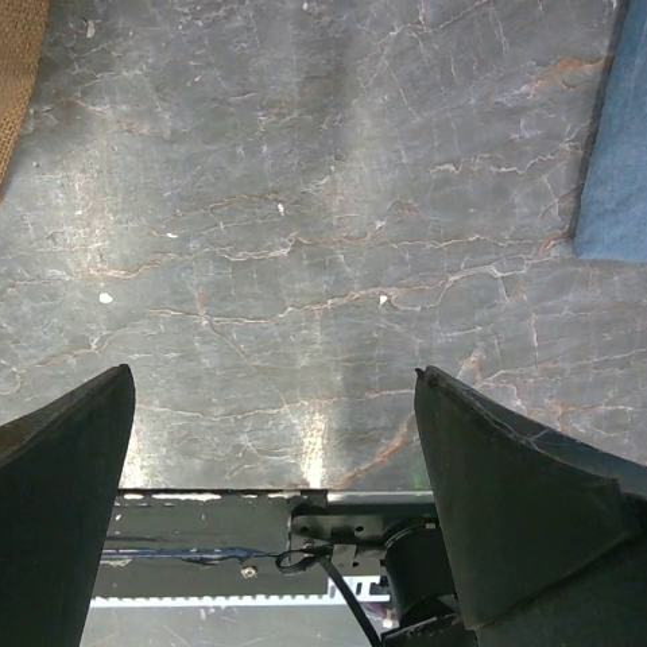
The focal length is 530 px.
### In this wrist-cam shot, is the blue cloth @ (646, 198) on the left or the right side of the fingers?
right

### In the direction the gripper is pointing, how far off is the blue cloth? Spell it out.
five inches

